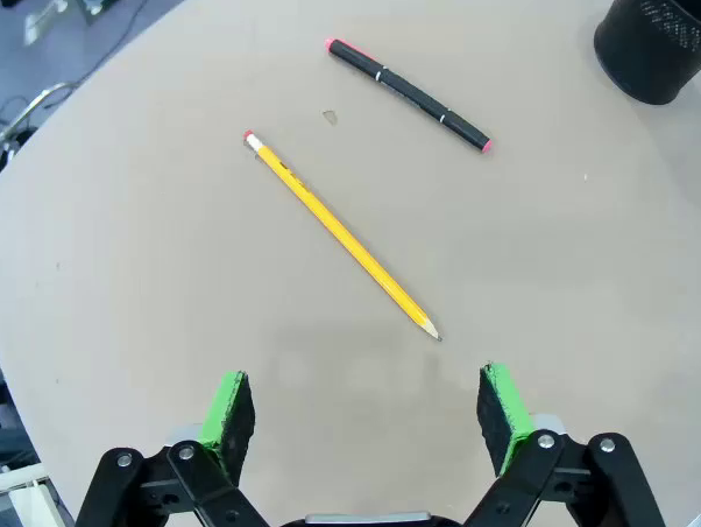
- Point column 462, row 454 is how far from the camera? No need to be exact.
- 232 mm.
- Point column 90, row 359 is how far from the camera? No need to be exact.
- 276 mm.
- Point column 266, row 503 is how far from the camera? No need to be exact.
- 246 mm.
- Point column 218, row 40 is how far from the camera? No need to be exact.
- 290 mm.
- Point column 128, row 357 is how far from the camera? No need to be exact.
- 271 mm.
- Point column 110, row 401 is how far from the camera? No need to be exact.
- 270 mm.
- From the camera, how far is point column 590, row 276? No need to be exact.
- 232 mm.
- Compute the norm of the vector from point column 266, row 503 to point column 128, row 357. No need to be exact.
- 141 mm.
